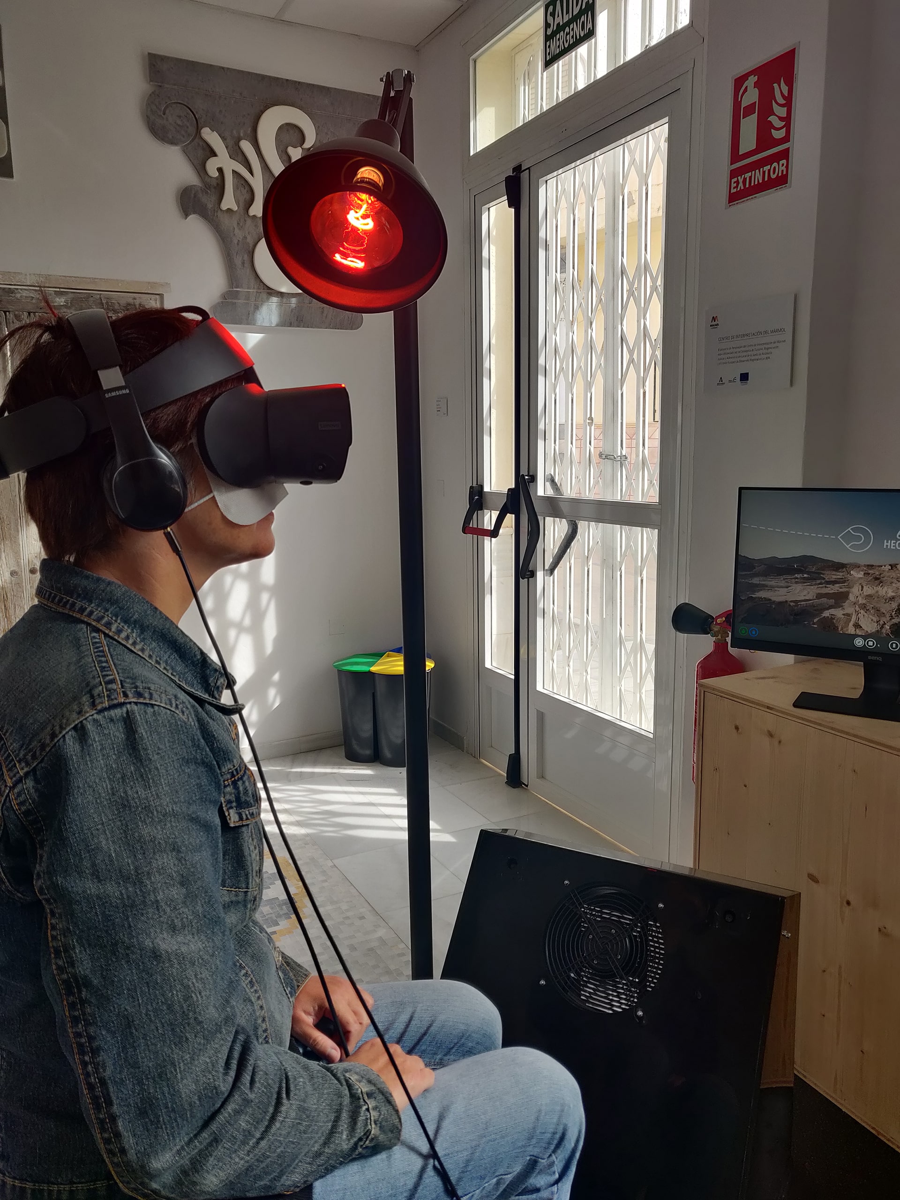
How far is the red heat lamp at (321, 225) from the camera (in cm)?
126.8
